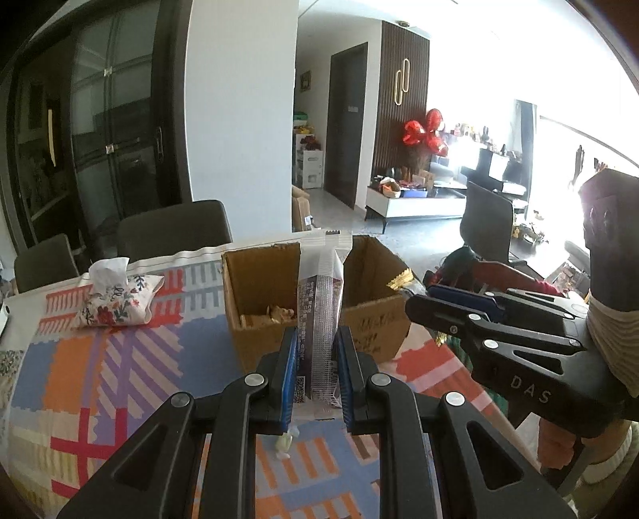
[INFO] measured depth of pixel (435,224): 108.0 in.
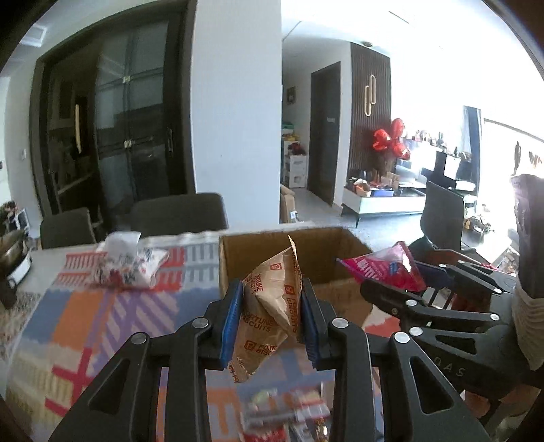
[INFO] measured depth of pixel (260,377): 10.5 in.
